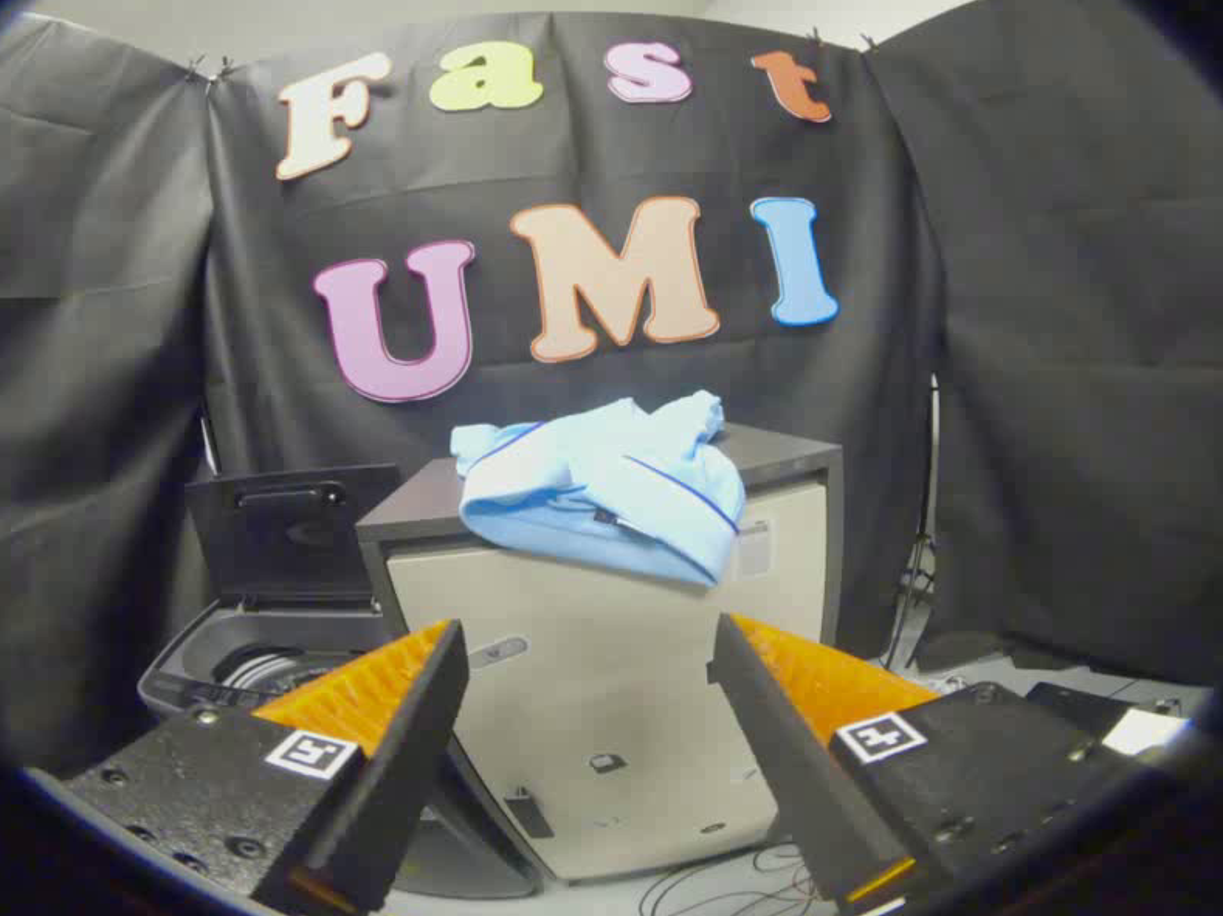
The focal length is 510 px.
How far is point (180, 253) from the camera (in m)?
0.64
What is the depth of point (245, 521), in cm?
56.7
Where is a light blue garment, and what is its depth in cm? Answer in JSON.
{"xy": [599, 485], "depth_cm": 30.8}
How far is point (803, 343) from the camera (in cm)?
89.6
